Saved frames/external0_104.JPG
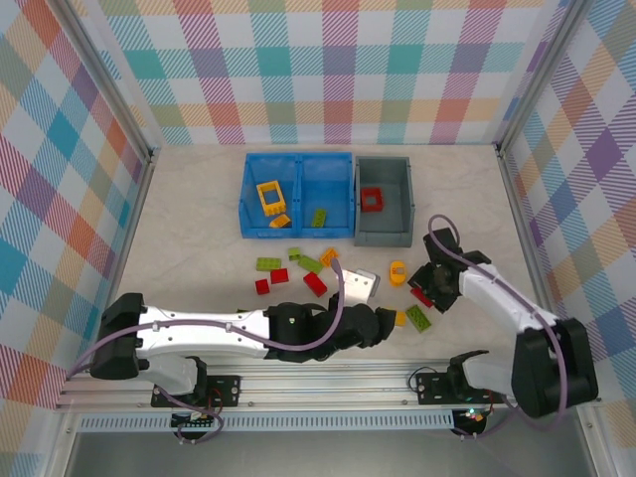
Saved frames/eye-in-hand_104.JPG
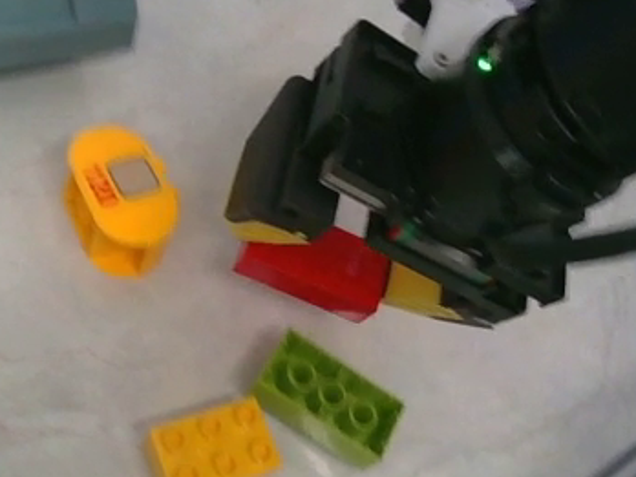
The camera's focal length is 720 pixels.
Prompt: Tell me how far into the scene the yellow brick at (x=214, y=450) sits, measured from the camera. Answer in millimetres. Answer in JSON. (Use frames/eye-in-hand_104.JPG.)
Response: {"result_mm": 288}

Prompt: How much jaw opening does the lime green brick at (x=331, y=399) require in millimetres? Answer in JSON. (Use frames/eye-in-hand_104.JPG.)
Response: {"result_mm": 36}

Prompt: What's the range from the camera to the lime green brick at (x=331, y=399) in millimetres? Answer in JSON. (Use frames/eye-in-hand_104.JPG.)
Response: {"result_mm": 321}

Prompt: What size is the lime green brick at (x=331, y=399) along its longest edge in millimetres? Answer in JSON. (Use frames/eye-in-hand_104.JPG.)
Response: {"result_mm": 65}

